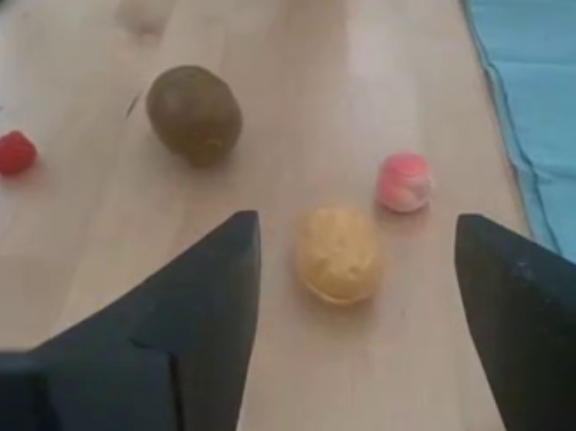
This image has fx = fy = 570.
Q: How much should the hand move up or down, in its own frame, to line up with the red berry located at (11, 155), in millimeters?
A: down 60
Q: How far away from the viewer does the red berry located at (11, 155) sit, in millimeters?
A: 332
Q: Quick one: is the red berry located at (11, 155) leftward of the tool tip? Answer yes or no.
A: yes
